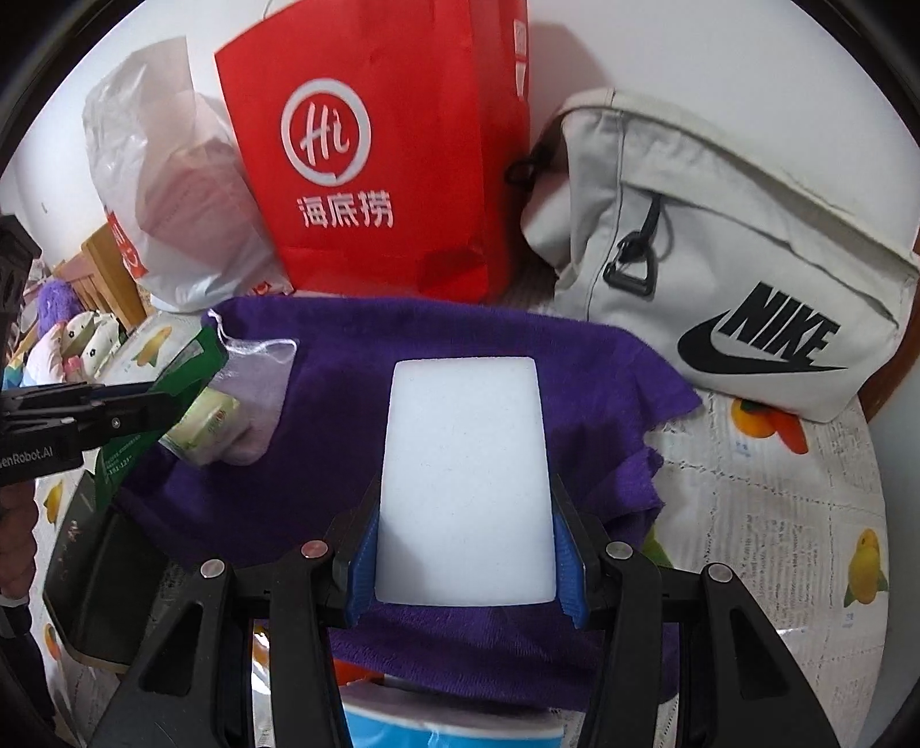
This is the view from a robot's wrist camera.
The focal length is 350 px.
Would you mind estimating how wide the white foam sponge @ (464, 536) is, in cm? 4.9 cm.
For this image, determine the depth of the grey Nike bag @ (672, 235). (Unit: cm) 16.5 cm.
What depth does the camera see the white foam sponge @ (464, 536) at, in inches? 3.6 in.
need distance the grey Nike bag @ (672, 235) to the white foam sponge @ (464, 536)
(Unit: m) 0.191 m.
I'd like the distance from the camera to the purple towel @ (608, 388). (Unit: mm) 195 mm.
